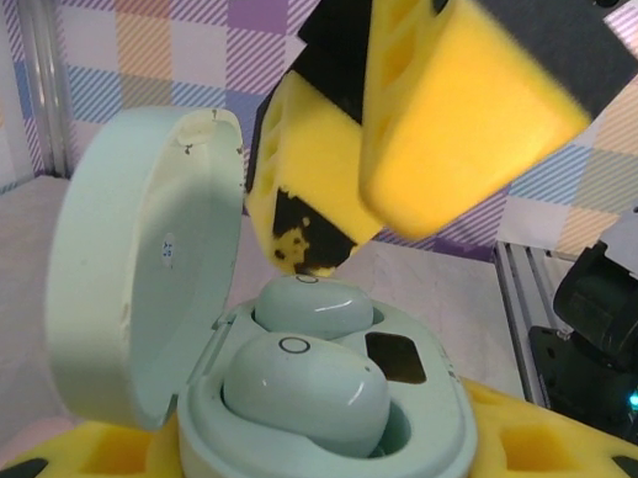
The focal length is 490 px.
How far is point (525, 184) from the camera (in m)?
0.69
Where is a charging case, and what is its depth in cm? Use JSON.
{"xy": [145, 340], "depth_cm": 6.4}
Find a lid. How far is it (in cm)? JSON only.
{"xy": [110, 308], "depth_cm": 4.6}
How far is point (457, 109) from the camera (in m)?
0.08
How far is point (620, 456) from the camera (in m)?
0.06
